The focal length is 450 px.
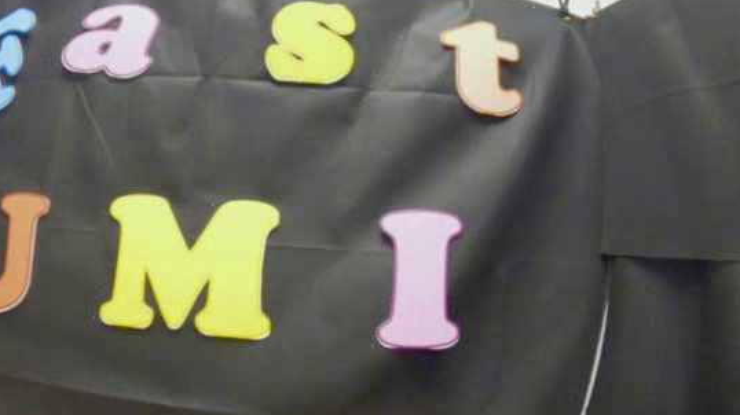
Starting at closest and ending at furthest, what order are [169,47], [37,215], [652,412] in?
[652,412], [37,215], [169,47]

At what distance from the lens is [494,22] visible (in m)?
1.04

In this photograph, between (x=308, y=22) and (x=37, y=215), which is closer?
(x=37, y=215)

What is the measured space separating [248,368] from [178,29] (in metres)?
0.88

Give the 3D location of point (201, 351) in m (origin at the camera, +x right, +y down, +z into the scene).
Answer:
(-0.325, 0.316, 0.775)

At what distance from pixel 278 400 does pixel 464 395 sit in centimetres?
38.6

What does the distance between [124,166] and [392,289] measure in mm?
627

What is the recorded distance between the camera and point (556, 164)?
3.197 feet

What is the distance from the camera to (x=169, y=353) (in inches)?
29.97

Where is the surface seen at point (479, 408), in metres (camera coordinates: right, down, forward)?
(0.251, 0.468, 0.830)

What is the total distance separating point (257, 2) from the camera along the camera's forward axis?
0.94 meters

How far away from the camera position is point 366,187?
2.954ft

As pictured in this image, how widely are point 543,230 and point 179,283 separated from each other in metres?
0.79

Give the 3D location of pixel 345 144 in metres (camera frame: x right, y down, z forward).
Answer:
(-0.047, -0.149, 0.920)

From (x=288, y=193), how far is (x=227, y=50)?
1.332 ft

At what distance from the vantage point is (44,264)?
742mm

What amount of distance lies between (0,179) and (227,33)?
0.65m

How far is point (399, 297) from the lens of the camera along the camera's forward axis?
85.2 cm

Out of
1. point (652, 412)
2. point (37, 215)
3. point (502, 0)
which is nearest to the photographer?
point (652, 412)

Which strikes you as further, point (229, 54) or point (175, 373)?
point (229, 54)

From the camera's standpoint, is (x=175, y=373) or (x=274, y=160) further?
(x=274, y=160)

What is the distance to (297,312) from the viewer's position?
2.705 ft

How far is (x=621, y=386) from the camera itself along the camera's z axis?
2.493 feet
